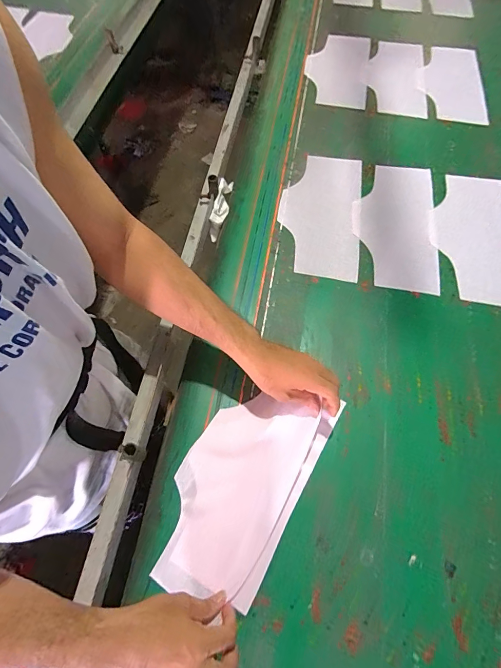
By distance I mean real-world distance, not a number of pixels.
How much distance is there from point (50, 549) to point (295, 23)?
1.551 meters

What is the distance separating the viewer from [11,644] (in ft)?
1.086

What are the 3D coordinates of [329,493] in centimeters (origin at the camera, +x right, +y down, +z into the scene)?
(11.5, 23.4, 50.4)

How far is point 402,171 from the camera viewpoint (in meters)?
0.763

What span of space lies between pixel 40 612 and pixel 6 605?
3.3cm

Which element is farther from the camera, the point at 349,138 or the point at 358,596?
the point at 349,138

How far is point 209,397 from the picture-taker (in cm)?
55.8

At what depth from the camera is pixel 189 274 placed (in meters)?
0.470

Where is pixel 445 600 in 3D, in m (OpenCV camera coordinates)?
(0.251, 0.343, 0.443)

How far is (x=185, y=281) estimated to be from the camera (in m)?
0.460

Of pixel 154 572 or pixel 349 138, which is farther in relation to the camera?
pixel 349 138

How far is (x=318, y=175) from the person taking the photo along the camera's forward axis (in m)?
0.771

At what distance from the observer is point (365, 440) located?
53.5 centimetres

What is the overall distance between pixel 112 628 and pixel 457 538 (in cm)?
44.3

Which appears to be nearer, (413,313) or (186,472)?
(186,472)

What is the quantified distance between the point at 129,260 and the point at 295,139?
0.586 metres

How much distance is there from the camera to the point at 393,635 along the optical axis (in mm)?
431

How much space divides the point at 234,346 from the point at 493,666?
19.76 inches

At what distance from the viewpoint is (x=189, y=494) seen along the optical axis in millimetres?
497

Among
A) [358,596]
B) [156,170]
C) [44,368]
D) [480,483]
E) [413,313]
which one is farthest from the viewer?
[156,170]

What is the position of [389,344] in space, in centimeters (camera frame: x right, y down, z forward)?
(23.9, 1.7, 59.2)

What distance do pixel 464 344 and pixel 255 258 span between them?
40.2 cm

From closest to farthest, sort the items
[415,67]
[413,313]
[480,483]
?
[480,483]
[413,313]
[415,67]
